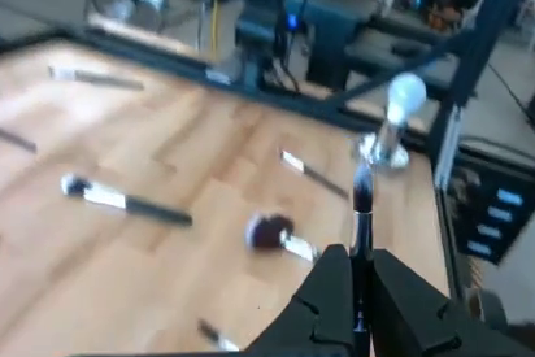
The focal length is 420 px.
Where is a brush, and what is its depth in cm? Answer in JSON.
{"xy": [78, 187], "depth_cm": 45.3}
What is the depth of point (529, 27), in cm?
514.0
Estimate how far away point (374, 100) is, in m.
0.871
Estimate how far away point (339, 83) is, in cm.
108.8
